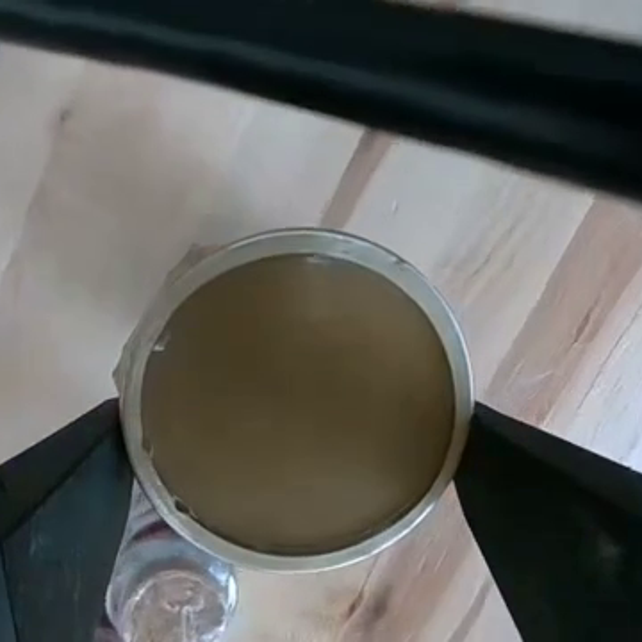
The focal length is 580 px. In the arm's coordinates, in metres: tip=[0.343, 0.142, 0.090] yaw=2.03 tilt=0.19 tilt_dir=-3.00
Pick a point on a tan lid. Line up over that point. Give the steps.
Tan lid: pixel (291, 402)
Spot straight below the gripper: (293, 423)
Error right in the picture ≈ -0.003 m
Error up in the picture ≈ 0.008 m
Picture right, in the arm's axes = (cos(yaw), sin(yaw)) = (cos(2.03), sin(2.03)) = (-0.443, 0.896)
Picture up, in the arm's axes = (-sin(yaw), cos(yaw)) = (-0.896, -0.443)
Move = error right * picture right + error up * picture up = -0.003 * (-0.443, 0.896) + 0.008 * (-0.896, -0.443) = (-0.006, -0.006) m
New position = tip + move = (0.343, 0.142) + (-0.006, -0.006) = (0.337, 0.136) m
Distance to move = sqrt((-0.006)^2 + (-0.006)^2) = 0.008 m
Lined up already (within 0.02 m)? 0.008 < 0.02, so yes
